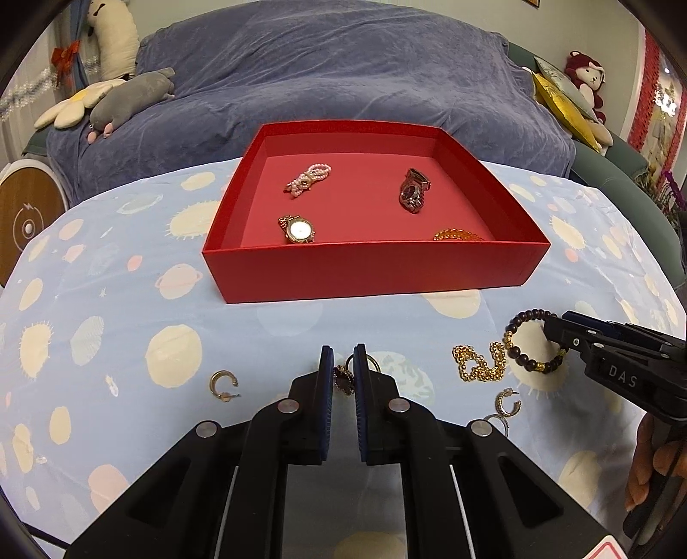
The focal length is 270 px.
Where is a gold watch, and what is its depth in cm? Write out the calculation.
Position in the image: (299, 229)
Edge pixels: (282, 229), (312, 229)
Size in pixels = 312 − 282 = 30 px
Real size ≈ 2.4 cm
Distance = focal length × real size / size in pixels = 270 × 2.4 / 30 = 21.6 cm
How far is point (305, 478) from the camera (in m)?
0.107
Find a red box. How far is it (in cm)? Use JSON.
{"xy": [370, 247], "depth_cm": 14.4}
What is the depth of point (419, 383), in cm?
14.3
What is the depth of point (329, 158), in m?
0.311
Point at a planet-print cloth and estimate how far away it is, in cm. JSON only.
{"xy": [118, 327], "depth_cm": 15.0}
